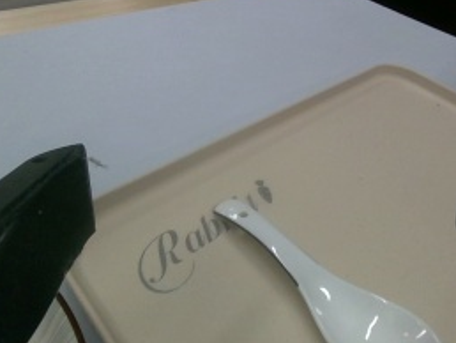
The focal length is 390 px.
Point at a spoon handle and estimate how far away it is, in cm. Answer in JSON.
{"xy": [301, 266], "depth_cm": 21.2}
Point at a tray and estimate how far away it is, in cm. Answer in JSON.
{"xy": [347, 165], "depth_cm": 28.6}
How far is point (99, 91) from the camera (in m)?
0.31
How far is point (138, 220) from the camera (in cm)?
21.8
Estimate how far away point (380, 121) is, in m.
0.34
